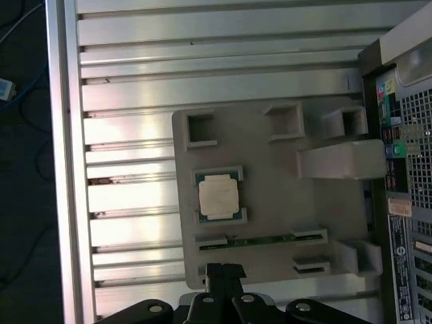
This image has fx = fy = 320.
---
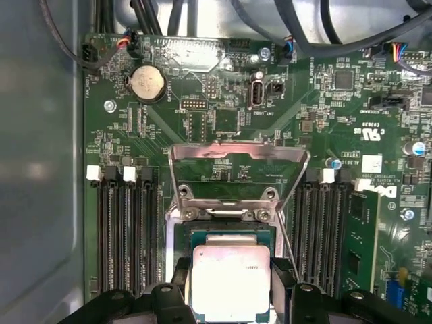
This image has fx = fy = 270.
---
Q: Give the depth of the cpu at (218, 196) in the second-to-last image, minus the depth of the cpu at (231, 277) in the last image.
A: 20.8 centimeters
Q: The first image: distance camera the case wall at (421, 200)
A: Approx. 31.5 centimeters
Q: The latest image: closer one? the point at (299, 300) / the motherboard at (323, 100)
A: The point at (299, 300)
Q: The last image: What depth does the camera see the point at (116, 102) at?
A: Approx. 16.7 centimeters
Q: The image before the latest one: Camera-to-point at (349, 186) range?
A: Approx. 38.0 centimeters
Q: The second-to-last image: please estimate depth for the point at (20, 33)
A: Approx. 114.8 centimeters
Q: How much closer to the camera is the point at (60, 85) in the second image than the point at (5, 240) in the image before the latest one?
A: 98.1 centimeters
